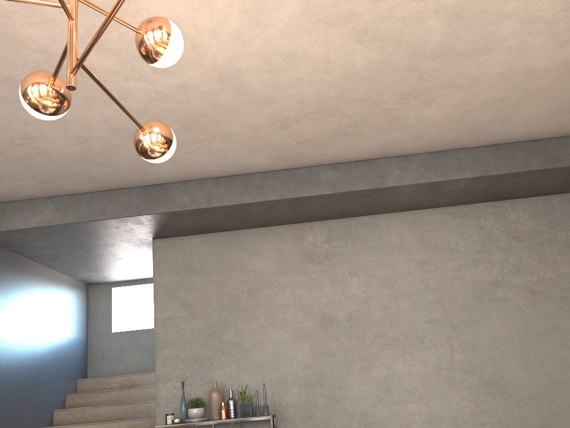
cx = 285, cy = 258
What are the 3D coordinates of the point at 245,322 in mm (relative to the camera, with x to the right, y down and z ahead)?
(-412, 654, 5087)

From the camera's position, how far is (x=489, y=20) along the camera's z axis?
2967 millimetres

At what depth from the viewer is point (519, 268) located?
5.02m

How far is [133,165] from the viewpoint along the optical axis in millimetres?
4339

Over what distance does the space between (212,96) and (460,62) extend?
5.64 feet

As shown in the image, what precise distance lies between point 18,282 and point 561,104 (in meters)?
5.57

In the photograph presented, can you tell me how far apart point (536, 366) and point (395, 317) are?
141cm

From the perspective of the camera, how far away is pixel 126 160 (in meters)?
4.23

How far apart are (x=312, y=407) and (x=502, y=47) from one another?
3464 millimetres

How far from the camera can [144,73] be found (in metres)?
3.14

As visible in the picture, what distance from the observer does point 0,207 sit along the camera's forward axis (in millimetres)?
4809

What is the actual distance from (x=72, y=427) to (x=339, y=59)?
4.75 m

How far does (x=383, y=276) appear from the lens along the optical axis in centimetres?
510

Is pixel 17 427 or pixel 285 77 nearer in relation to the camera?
pixel 285 77

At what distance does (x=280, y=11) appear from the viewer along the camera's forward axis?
2.74 meters

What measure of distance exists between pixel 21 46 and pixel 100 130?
0.95m

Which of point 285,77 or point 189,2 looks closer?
point 189,2

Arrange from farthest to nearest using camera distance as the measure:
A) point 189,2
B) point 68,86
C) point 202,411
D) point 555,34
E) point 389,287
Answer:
1. point 389,287
2. point 202,411
3. point 555,34
4. point 189,2
5. point 68,86

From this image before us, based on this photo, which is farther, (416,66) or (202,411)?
(202,411)

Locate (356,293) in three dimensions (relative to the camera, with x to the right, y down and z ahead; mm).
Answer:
(739, 354, 5075)

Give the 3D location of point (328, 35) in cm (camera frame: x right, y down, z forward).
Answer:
(26, -135, 296)

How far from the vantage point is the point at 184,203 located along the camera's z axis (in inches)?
184

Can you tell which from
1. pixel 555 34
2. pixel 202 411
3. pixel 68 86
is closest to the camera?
pixel 68 86
